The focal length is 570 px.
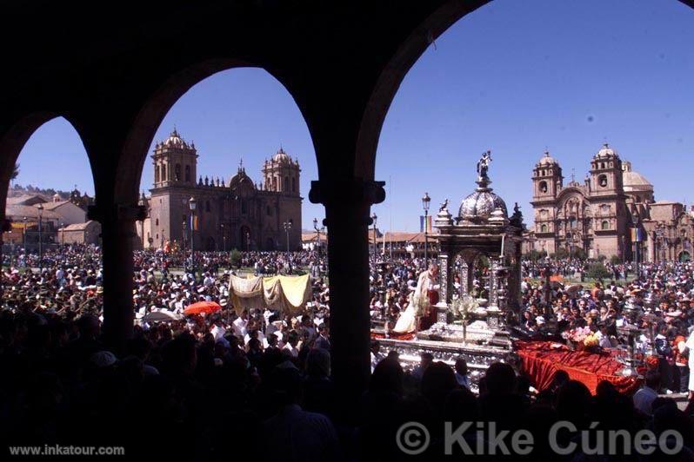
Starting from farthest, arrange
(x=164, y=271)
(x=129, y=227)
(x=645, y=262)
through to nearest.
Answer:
(x=645, y=262), (x=164, y=271), (x=129, y=227)

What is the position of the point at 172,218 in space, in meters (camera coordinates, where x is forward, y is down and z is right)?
(69.31, -1.54, -21.36)

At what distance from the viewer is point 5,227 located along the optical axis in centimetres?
927

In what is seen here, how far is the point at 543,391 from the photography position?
17.7 feet

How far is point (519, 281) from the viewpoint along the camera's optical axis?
47.3 ft

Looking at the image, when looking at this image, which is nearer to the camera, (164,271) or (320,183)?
(320,183)

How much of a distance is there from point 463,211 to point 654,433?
11.2m

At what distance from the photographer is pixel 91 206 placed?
7316 mm

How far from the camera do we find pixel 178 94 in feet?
22.2

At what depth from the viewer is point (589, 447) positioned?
2.84 metres

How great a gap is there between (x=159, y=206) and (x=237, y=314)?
58.6 m

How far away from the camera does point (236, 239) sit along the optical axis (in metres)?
77.6

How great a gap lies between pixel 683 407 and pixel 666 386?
51.5 inches

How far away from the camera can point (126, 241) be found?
7332 mm

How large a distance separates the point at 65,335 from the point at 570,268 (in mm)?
48112

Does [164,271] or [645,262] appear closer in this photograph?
[164,271]

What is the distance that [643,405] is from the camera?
5.82m

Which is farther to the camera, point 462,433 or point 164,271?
point 164,271

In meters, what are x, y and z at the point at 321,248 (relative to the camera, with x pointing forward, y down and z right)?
(62.38, 1.96, -2.83)

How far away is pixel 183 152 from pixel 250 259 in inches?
1042

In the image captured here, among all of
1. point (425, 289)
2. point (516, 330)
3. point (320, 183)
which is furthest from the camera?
point (425, 289)

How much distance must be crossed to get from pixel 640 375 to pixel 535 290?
51.8 ft

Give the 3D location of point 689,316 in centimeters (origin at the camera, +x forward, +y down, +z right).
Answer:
(1550, 235, 937)
